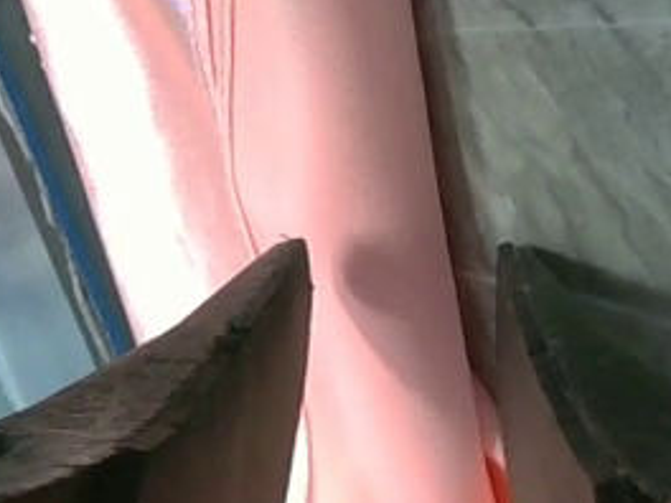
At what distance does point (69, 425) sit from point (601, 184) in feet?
0.238

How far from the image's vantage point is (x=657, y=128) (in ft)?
0.373

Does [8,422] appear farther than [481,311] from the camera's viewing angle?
No

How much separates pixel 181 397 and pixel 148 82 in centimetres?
14.7

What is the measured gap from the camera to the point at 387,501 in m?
0.186

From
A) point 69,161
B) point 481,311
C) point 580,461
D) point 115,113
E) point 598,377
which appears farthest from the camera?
point 69,161

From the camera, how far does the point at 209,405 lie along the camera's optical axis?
0.092 m

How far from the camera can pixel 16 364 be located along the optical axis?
29.32 inches

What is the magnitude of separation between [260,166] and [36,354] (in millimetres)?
483

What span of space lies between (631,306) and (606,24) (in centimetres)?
3.8

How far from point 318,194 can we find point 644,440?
3.78 inches

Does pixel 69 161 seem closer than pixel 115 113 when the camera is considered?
No

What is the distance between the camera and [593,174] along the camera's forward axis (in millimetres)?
127

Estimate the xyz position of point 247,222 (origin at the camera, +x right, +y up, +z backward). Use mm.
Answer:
(-17, 6, -199)

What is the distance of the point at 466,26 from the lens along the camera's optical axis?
5.47 inches

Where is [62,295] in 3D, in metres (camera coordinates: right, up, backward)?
(-0.124, -0.019, -0.475)

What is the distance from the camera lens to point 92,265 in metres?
0.401

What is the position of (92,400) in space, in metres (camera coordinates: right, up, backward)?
(-0.021, -0.013, -0.093)

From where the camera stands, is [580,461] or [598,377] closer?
[580,461]

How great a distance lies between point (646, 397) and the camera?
88mm

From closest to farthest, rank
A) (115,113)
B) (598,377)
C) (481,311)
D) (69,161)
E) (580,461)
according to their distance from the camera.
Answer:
1. (580,461)
2. (598,377)
3. (481,311)
4. (115,113)
5. (69,161)

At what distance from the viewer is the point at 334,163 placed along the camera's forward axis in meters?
0.161

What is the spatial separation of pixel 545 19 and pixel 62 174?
30.2cm
